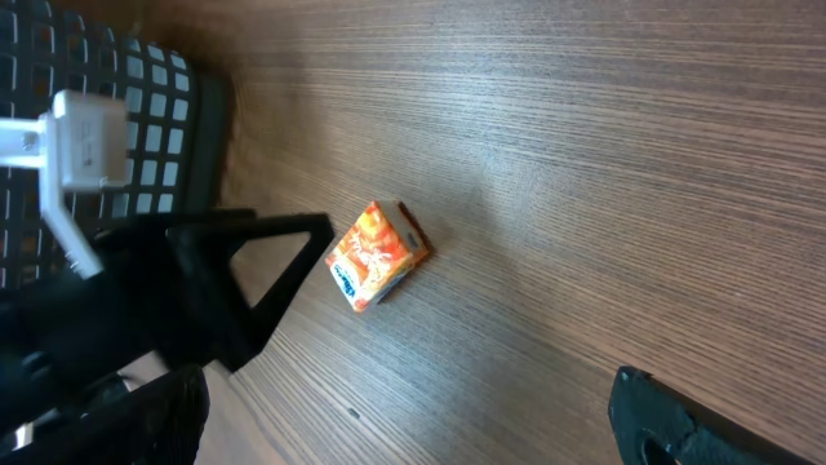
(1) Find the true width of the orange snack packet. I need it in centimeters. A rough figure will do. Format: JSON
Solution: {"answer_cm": 7}
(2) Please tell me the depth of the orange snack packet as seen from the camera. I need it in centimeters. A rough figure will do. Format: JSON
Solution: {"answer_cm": 29}
